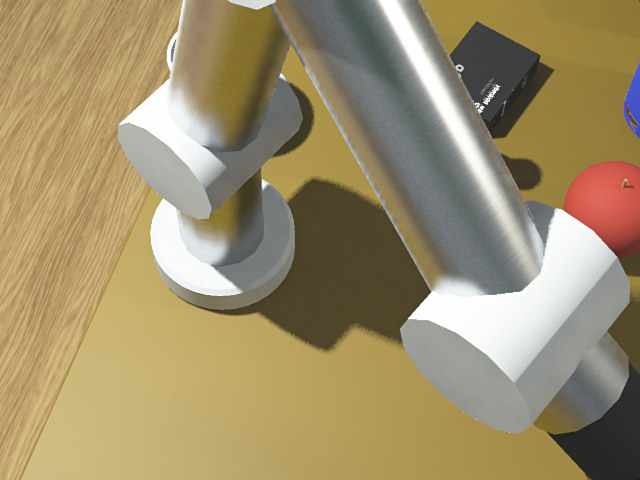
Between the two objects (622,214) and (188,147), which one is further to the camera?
(622,214)

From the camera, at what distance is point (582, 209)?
106.7 centimetres

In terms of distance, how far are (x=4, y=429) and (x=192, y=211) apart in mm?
936

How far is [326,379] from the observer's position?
1058 mm

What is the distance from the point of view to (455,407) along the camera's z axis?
104.8cm

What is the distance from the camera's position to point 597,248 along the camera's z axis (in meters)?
0.729

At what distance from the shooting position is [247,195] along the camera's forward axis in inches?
38.86

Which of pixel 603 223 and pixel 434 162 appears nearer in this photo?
pixel 434 162

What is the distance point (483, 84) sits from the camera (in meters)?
1.167

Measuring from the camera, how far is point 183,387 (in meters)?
1.054

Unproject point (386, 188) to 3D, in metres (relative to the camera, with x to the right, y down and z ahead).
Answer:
(0.036, -0.028, 0.699)

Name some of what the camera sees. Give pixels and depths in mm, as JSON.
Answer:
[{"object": "box", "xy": [493, 70], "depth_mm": 1174}]

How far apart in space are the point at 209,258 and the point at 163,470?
17.7cm

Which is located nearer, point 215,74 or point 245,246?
point 215,74

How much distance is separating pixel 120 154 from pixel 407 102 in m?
1.368

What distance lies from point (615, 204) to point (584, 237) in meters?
0.341

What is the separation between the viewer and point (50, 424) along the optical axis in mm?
1037

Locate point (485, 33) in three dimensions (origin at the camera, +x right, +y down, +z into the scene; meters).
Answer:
(0.155, -0.193, 1.194)
